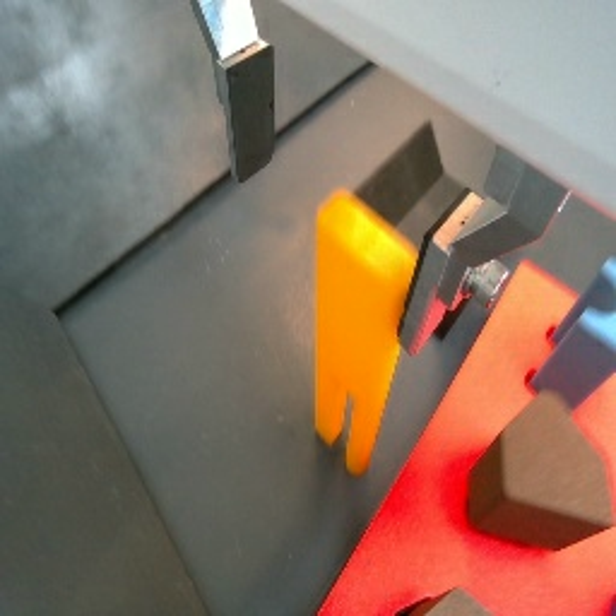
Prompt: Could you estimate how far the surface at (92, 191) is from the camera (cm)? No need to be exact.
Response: 31 centimetres

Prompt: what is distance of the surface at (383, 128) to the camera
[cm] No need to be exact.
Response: 40 centimetres

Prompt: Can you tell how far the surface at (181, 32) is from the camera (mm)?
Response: 340 millimetres

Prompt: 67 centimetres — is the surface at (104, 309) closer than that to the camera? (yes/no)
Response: yes

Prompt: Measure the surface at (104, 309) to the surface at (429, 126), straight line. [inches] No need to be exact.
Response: 12 inches

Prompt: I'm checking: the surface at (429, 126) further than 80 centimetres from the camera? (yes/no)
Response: no

